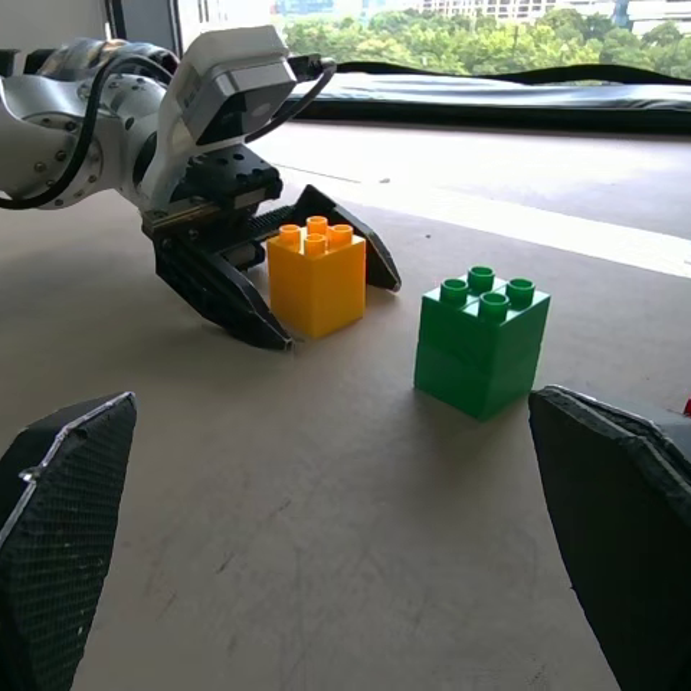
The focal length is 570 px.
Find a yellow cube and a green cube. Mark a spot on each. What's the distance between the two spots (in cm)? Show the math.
Yellow cube: pixel (317, 259), depth ≈ 24.3 cm
Green cube: pixel (484, 323), depth ≈ 18.9 cm
Offset across the image ≈ 6.0 cm
Depth offset = 24.3 − 18.9 = 5.4 cm
Straight-line distance = √(offset across the image² + depth offset²) = √(6.0² + 5.4²) = 8.1 cm
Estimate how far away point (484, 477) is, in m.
0.182
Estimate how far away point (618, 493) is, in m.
0.072
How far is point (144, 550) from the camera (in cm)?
16.4
